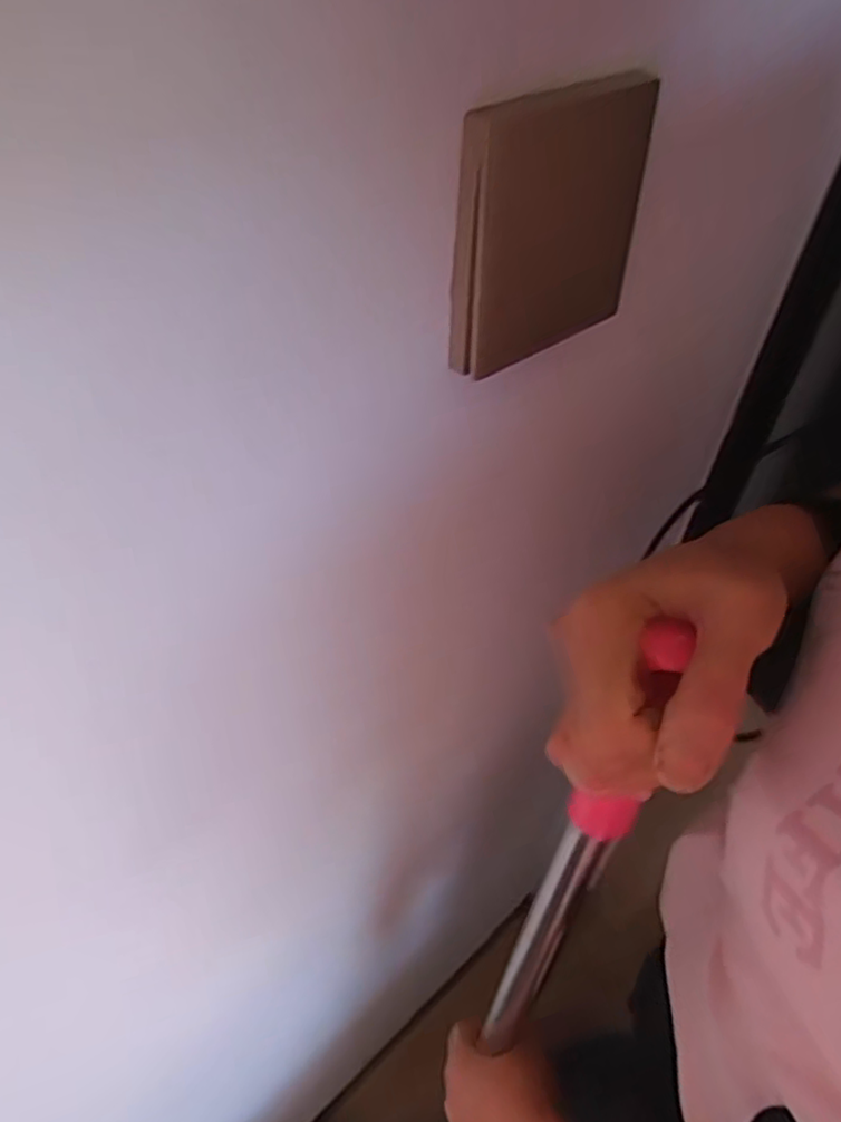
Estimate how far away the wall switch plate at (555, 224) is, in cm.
26.3
